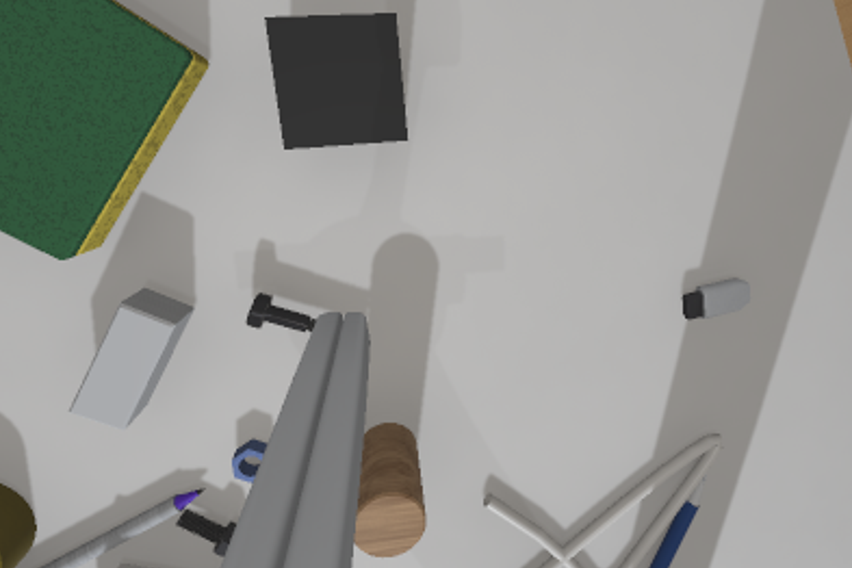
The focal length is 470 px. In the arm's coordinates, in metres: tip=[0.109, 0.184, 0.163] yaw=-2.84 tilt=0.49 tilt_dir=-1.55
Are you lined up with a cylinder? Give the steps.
Cylinder: at (389, 493)
Where the gripper would land: (364, 229)
Gap right in the picture: about 0.008 m
Gap up in the picture: about -0.100 m
Picture right, in the arm's axes = (cos(yaw), sin(yaw)) = (cos(-2.84), sin(-2.84)) = (-0.955, -0.297)
Picture up, in the arm's axes = (-sin(yaw), cos(yaw)) = (0.297, -0.955)
Move = gap right * picture right + gap up * picture up = 0.008 * (-0.955, -0.297) + (-0.100) * (0.297, -0.955) = (-0.037, 0.093) m
Goal = tip + move = (0.109, 0.184) + (-0.037, 0.093) = (0.072, 0.277) m
Length of the move = sqrt((-0.037)^2 + 0.093^2) = 0.100 m
Lined up (within 0.02 m)? 0.100 >= 0.02, so no
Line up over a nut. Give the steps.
Nut: at (241, 465)
Where the gripper would land: (364, 229)
Gap right in the picture: about -0.062 m
Gap up in the picture: about -0.112 m
Picture right, in the arm's axes = (cos(yaw), sin(yaw)) = (cos(-2.84), sin(-2.84)) = (-0.955, -0.297)
Picture up, in the arm's axes = (-sin(yaw), cos(yaw)) = (0.297, -0.955)
Move = gap right * picture right + gap up * picture up = -0.062 * (-0.955, -0.297) + (-0.112) * (0.297, -0.955) = (0.026, 0.125) m
Goal = tip + move = (0.109, 0.184) + (0.026, 0.125) = (0.135, 0.309) m
Length of the move = sqrt(0.026^2 + 0.125^2) = 0.128 m
Already lined up (within 0.02 m)? 0.128 >= 0.02, so no
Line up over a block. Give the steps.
Block: at (337, 79)
Where the gripper would land: (364, 229)
Gap right in the picture: about -0.005 m
Gap up in the picture: about 0.061 m
Picture right, in the arm's axes = (cos(yaw), sin(yaw)) = (cos(-2.84), sin(-2.84)) = (-0.955, -0.297)
Picture up, in the arm's axes = (-sin(yaw), cos(yaw)) = (0.297, -0.955)
Move = gap right * picture right + gap up * picture up = -0.005 * (-0.955, -0.297) + 0.061 * (0.297, -0.955) = (0.023, -0.057) m
Goal = tip + move = (0.109, 0.184) + (0.023, -0.057) = (0.132, 0.127) m
Length of the move = sqrt(0.023^2 + (-0.057)^2) = 0.061 m
Already lined up (within 0.02 m)? 0.061 >= 0.02, so no
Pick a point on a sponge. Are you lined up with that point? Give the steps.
Sponge: at (50, 109)
Where the gripper would land: (364, 229)
Gap right in the picture: about -0.107 m
Gap up in the picture: about 0.052 m
Picture right, in the arm's axes = (cos(yaw), sin(yaw)) = (cos(-2.84), sin(-2.84)) = (-0.955, -0.297)
Picture up, in the arm's axes = (-sin(yaw), cos(yaw)) = (0.297, -0.955)
Move = gap right * picture right + gap up * picture up = -0.107 * (-0.955, -0.297) + 0.052 * (0.297, -0.955) = (0.118, -0.018) m
Goal = tip + move = (0.109, 0.184) + (0.118, -0.018) = (0.227, 0.166) m
Length of the move = sqrt(0.118^2 + (-0.018)^2) = 0.119 m
Lined up (within 0.02 m)? 0.119 >= 0.02, so no
